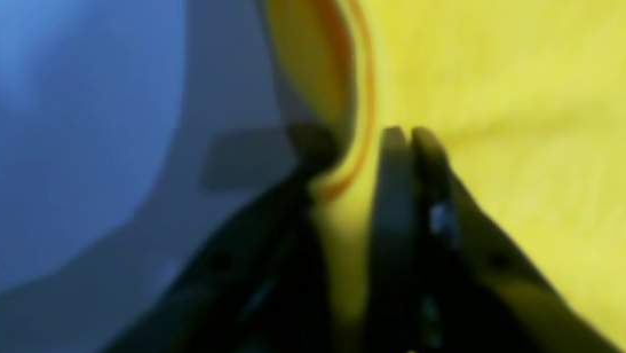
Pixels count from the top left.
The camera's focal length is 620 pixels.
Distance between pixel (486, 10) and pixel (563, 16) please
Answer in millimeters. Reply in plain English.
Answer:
Measured in 3D, the distance from pixel (486, 10) to pixel (563, 16) is 19 millimetres.
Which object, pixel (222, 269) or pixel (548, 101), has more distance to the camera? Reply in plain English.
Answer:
Of pixel (222, 269) and pixel (548, 101), the more remote from the camera is pixel (548, 101).
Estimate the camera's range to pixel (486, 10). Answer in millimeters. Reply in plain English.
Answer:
The distance from the camera to pixel (486, 10) is 137 millimetres.
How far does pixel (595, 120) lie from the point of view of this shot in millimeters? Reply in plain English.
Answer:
Seen from the camera, pixel (595, 120) lies at a depth of 140 millimetres.
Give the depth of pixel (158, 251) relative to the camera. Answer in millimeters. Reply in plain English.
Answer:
The photo places pixel (158, 251) at a depth of 133 millimetres.
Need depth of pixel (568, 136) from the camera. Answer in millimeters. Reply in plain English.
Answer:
The camera is separated from pixel (568, 136) by 140 millimetres.
